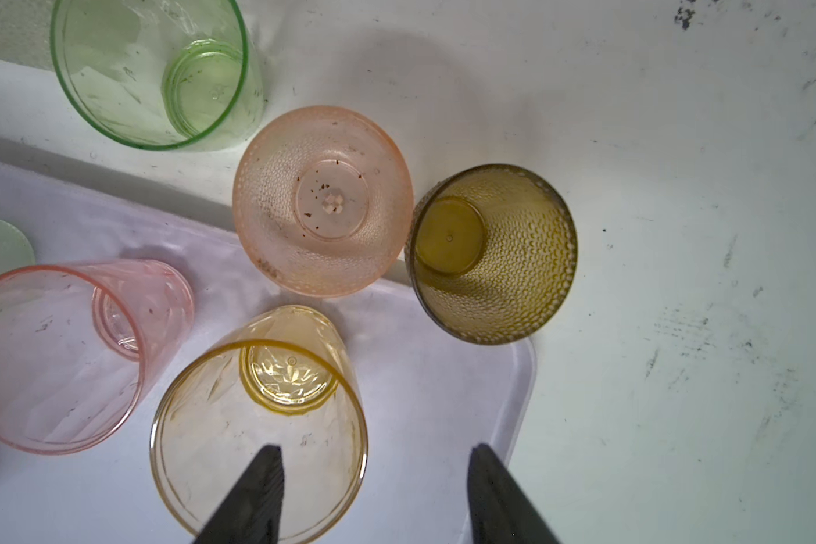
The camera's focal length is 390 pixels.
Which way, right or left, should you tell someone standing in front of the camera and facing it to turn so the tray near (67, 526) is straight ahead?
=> right
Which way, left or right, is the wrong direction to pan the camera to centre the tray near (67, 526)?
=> right
